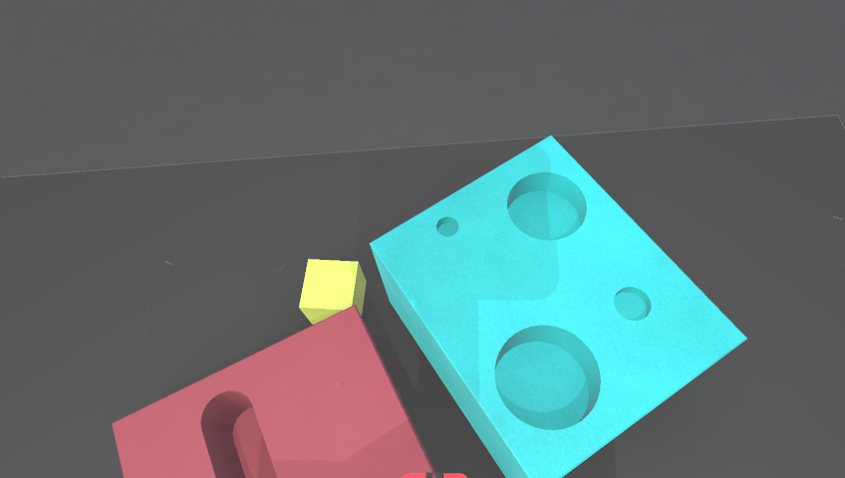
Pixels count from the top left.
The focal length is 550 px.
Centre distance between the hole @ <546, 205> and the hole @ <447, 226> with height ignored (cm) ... 3.2 centimeters
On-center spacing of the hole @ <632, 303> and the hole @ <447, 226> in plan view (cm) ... 5.9 centimeters
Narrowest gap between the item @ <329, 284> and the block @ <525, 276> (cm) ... 1.1 centimeters
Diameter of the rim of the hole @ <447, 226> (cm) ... 0.7 centimeters
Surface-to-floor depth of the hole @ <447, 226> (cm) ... 0.4 centimeters
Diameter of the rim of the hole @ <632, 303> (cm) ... 1.0 centimeters
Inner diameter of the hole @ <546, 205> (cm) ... 2.5 centimeters
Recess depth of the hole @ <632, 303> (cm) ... 0.4 centimeters
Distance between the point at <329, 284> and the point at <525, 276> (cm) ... 7.7 centimeters
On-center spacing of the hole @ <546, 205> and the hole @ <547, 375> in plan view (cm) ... 5.4 centimeters
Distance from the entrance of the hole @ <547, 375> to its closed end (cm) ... 1.6 centimeters
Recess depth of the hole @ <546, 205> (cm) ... 1.2 centimeters
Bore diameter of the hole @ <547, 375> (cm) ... 2.9 centimeters
